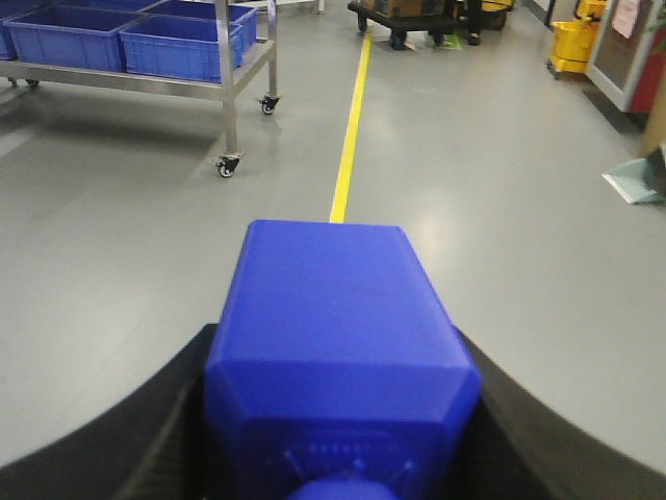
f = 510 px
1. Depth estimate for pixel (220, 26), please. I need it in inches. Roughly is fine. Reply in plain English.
From the viewpoint of this photo, pixel (220, 26) is 75 in away.
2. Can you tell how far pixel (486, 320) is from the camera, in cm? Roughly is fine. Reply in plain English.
Pixel (486, 320) appears at a camera distance of 160 cm.
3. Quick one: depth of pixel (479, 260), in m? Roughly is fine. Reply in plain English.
The range from the camera to pixel (479, 260) is 1.85 m.
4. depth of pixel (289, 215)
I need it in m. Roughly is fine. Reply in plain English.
The z-distance from the camera to pixel (289, 215) is 2.01 m.
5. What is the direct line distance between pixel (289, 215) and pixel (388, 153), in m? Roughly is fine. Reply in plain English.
The segment joining pixel (289, 215) and pixel (388, 153) has a length of 0.76 m.
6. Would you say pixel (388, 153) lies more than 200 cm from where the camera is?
yes
